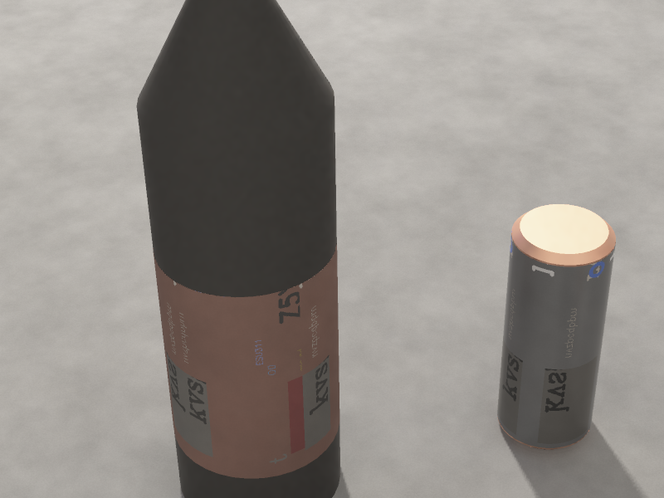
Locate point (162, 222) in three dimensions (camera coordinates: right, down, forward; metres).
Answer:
(-0.076, -0.012, 0.588)

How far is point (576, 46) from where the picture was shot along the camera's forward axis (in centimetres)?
112.9

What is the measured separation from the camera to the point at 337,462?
698 millimetres

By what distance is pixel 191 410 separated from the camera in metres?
0.647

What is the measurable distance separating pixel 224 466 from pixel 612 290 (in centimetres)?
31.4

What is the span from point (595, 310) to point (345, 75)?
471mm

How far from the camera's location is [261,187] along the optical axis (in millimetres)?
560

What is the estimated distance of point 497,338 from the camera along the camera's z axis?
0.809 metres

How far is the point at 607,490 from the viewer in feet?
2.307

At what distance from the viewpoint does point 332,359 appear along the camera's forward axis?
2.131 feet

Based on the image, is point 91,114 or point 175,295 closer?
point 175,295

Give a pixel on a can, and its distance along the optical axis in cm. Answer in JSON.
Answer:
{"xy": [554, 324], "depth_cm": 67.3}

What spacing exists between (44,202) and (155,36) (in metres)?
0.270

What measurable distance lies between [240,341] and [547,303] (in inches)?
6.46

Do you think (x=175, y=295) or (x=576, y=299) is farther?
(x=576, y=299)

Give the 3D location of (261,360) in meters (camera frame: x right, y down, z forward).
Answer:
(-0.033, 0.052, 0.615)

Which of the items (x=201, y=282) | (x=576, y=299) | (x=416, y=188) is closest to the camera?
(x=201, y=282)

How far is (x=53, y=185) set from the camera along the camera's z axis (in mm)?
960
